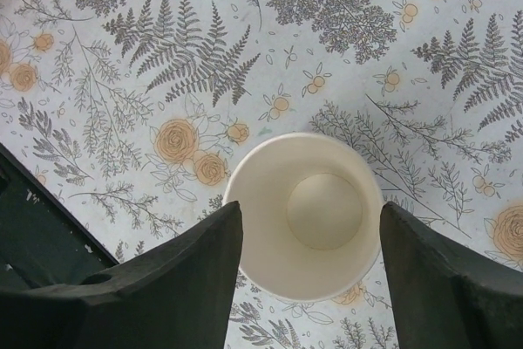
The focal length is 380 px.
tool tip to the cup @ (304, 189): 105 mm
